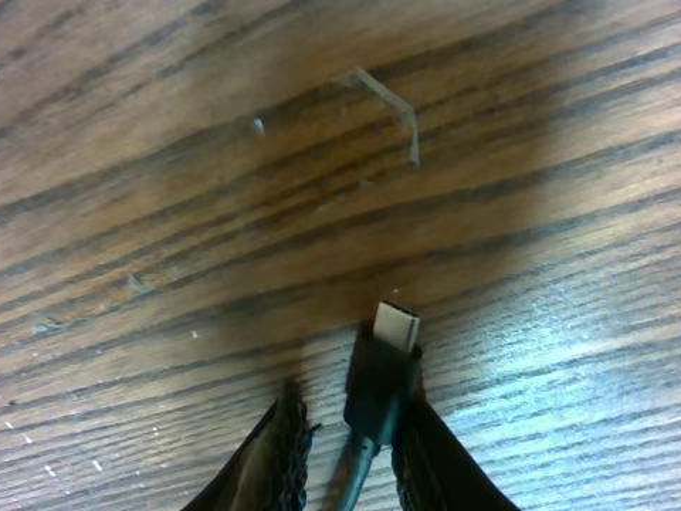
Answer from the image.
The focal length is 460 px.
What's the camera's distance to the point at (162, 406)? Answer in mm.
about 102 millimetres
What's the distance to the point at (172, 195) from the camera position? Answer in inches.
about 3.2 inches
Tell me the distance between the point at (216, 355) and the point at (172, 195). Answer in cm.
about 3.4 centimetres
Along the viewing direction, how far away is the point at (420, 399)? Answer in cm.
about 9.1 centimetres
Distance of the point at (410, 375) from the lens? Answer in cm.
about 8.3 centimetres
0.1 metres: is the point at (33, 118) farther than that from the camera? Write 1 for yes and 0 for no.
0
